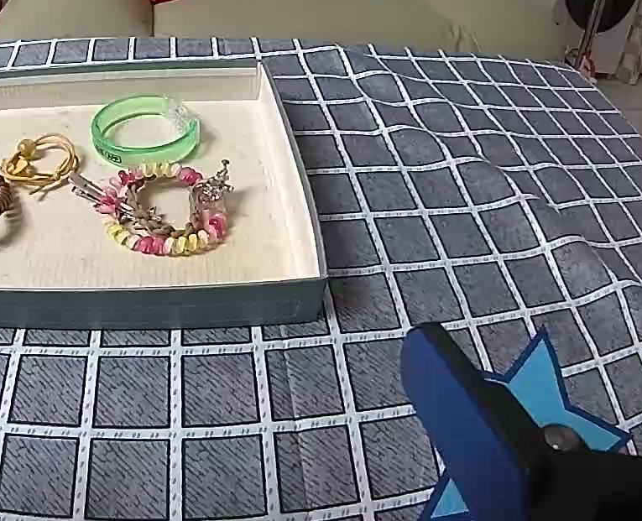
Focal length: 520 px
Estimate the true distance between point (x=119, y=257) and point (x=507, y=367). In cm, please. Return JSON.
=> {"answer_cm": 21.7}
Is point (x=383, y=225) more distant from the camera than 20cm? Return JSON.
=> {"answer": true}
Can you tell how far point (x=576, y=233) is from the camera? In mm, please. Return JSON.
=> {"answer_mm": 342}
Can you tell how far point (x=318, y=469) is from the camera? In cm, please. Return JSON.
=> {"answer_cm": 21.1}
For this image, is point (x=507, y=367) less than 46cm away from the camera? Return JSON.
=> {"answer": true}
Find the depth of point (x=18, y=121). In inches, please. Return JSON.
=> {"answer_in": 12.8}
